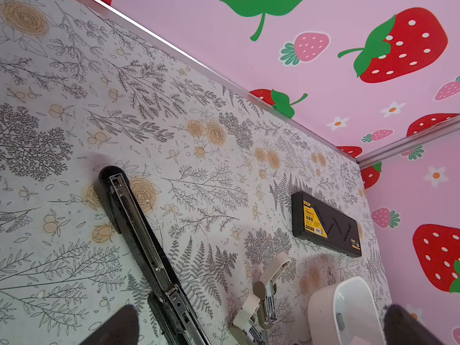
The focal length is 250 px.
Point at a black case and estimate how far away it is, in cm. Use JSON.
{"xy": [337, 224], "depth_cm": 59.7}
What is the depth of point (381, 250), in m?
0.85
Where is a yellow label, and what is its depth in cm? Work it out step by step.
Position in the image: (312, 224)
Endpoints: (304, 206), (317, 234)
Span in pixels = √((317 - 304)² + (234 - 206)²) = 31 px
True span ≈ 6.0 cm
Depth = focal length · true span / span in pixels = 250 · 6.0 / 31 = 48.4 cm
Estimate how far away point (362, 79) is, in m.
0.59
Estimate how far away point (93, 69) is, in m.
0.32
